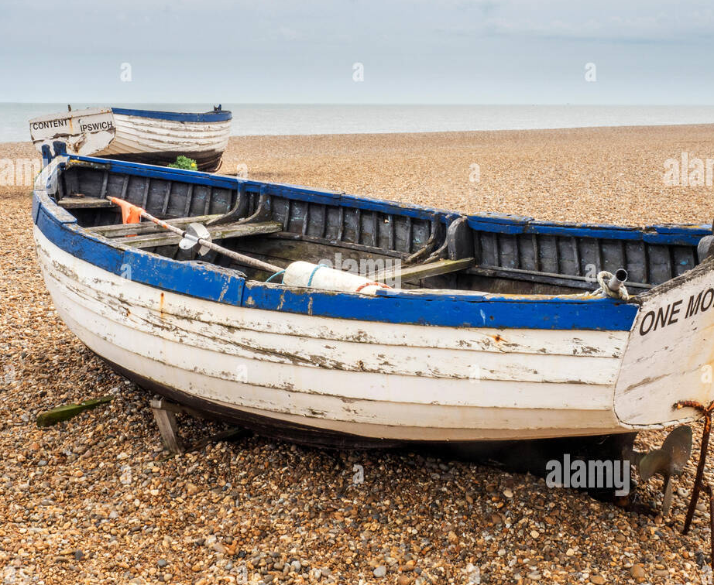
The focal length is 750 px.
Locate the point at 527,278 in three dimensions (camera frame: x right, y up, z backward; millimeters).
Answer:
(1492, 125, -6590)

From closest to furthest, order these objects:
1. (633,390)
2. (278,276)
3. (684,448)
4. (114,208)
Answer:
(633,390)
(684,448)
(278,276)
(114,208)

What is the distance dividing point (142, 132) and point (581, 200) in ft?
35.9

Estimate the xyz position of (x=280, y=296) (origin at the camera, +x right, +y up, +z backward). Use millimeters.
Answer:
(-498, -28, -4928)

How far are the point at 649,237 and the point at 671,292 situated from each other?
213 centimetres

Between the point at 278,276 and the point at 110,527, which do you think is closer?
the point at 110,527

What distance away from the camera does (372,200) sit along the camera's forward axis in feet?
25.8

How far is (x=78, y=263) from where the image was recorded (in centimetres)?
641

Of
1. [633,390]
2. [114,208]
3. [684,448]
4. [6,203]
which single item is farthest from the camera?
[6,203]

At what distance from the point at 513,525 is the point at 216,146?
17.9 m

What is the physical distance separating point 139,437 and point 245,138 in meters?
45.1

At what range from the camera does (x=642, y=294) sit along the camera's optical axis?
3987 mm

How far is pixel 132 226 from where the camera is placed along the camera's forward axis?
25.6 ft

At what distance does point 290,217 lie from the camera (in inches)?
338

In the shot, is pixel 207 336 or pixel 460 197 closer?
pixel 207 336

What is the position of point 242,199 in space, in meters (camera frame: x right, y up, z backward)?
(-1.34, 1.09, -8.85)

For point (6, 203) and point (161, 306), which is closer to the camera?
point (161, 306)

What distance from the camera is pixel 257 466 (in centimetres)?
590

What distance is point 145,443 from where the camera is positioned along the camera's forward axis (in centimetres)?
635

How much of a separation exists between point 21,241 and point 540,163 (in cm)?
1911

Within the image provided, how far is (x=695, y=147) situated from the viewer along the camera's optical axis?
34.4 meters

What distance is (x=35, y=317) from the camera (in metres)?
9.83

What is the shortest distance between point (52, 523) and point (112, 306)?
68.7 inches
